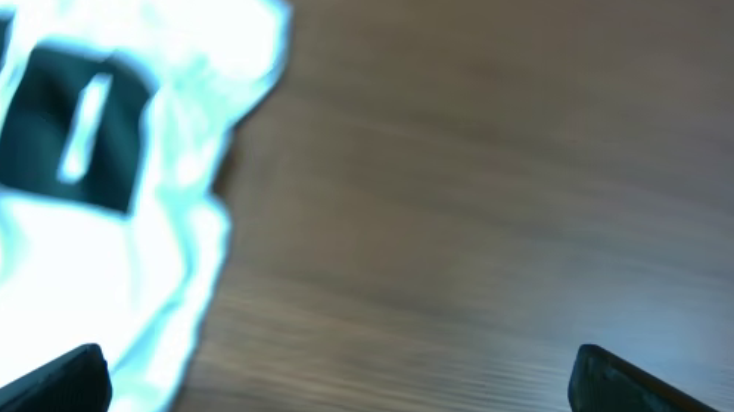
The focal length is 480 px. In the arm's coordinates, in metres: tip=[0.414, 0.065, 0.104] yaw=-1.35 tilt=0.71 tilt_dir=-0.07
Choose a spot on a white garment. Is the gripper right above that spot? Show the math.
White garment: at (21, 274)
Where the gripper would land: (278, 334)
Gap right in the picture ≈ -0.092 m
Gap up in the picture ≈ 0.022 m
Picture right, in the arm's axes = (cos(yaw), sin(yaw)) = (cos(-1.35), sin(-1.35)) = (0.219, -0.976)
Picture up, in the arm's axes = (-sin(yaw), cos(yaw)) = (0.976, 0.219)
Move = gap right × picture right + gap up × picture up = -0.092 × (0.219, -0.976) + 0.022 × (0.976, 0.219) = (0.001, 0.095) m
Target = tip + move = (0.414, 0.065) + (0.001, 0.095) = (0.415, 0.160) m
Distance to move = √(0.001² + 0.095²) = 0.095 m
Lined up (within 0.02 m)? 0.095 ≥ 0.02, so no
